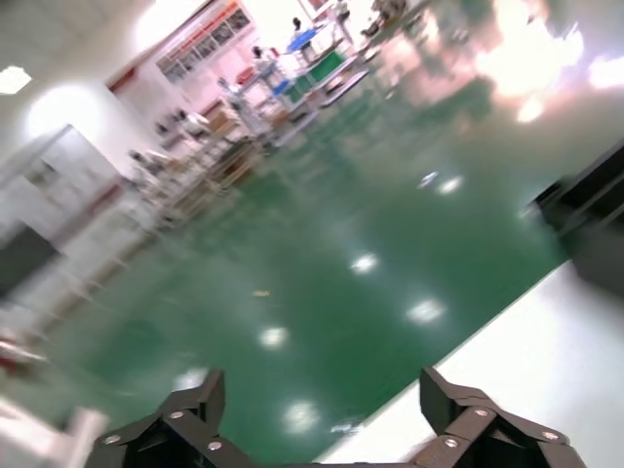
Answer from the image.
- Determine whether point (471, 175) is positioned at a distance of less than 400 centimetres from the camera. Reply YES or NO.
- YES
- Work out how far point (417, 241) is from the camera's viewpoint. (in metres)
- 2.356 metres.
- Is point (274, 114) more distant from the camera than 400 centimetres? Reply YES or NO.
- YES
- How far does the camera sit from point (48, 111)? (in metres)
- Looks like 5.607 metres.
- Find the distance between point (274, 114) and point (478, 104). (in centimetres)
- Around 358.0 centimetres.
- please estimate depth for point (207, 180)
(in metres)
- Point (207, 180) sits about 5.976 metres away.
